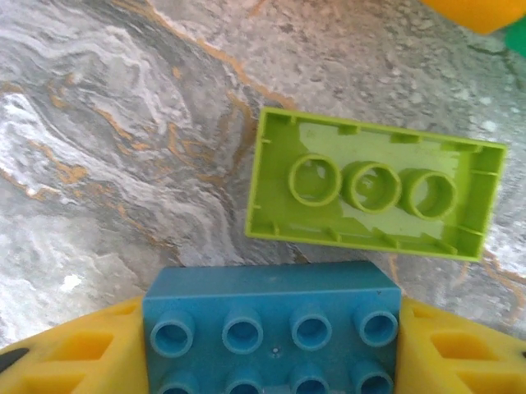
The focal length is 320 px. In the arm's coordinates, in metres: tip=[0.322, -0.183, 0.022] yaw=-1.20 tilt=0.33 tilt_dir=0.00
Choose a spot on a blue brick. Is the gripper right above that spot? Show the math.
Blue brick: at (271, 300)
Going straight down, the gripper lands at: (271, 318)
Offset right in the picture ≈ -0.002 m
Offset up in the picture ≈ 0.012 m
Picture right, in the arm's axes = (cos(yaw), sin(yaw)) = (cos(-1.20), sin(-1.20)) = (0.362, -0.932)
Picture up, in the arm's axes = (-sin(yaw), cos(yaw)) = (0.932, 0.362)
Move = offset right × picture right + offset up × picture up = -0.002 × (0.362, -0.932) + 0.012 × (0.932, 0.362) = (0.010, 0.006) m
Target = tip + move = (0.322, -0.183) + (0.010, 0.006) = (0.332, -0.177) m
Length of the move = √(0.010² + 0.006²) = 0.012 m
Lined up (within 0.02 m)? 0.012 < 0.02, so yes
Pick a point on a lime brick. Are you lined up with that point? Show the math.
Lime brick: at (374, 193)
Going straight down, the gripper lands at: (271, 318)
Offset right in the picture ≈ 0.029 m
Offset up in the picture ≈ 0.036 m
Picture right, in the arm's axes = (cos(yaw), sin(yaw)) = (cos(-1.20), sin(-1.20)) = (0.362, -0.932)
Picture up, in the arm's axes = (-sin(yaw), cos(yaw)) = (0.932, 0.362)
Move = offset right × picture right + offset up × picture up = 0.029 × (0.362, -0.932) + 0.036 × (0.932, 0.362) = (0.044, -0.014) m
Target = tip + move = (0.322, -0.183) + (0.044, -0.014) = (0.366, -0.197) m
Length of the move = √(0.044² + (-0.014)²) = 0.046 m
Lined up (within 0.02 m)? 0.046 ≥ 0.02, so no
